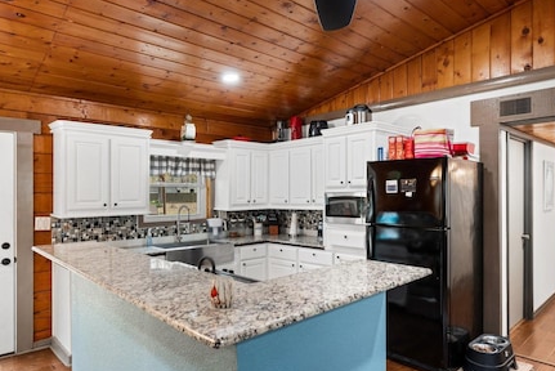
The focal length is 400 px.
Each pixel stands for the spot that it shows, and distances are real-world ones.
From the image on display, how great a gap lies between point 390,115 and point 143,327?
340cm

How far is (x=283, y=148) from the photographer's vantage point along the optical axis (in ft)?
16.9

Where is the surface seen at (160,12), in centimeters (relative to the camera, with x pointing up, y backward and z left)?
(123, -295, 83)

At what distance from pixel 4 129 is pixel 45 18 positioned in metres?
1.34

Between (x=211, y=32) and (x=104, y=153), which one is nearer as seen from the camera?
(x=211, y=32)

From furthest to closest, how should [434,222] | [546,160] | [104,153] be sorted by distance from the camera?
[546,160]
[104,153]
[434,222]

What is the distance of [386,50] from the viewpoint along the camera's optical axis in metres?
3.97

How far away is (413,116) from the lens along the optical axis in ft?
13.4

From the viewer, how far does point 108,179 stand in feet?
12.9

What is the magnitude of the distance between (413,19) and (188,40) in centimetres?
194

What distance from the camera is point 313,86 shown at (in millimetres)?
4639

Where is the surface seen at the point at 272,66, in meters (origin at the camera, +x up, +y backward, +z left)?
(1.18, -4.03, 0.04)

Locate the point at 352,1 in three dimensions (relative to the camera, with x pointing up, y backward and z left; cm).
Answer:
(84, -186, -35)

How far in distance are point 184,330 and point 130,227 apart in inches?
140

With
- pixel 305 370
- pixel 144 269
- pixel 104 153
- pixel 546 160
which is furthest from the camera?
pixel 546 160

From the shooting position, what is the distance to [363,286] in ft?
4.77

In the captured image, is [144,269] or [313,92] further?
[313,92]

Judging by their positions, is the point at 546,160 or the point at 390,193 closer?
the point at 390,193

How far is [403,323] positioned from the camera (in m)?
3.31

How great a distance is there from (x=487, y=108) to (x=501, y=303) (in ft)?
5.76

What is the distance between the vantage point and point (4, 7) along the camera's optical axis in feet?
8.73

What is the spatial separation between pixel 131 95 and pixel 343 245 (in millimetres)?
2657

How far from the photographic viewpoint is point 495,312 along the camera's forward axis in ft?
11.4
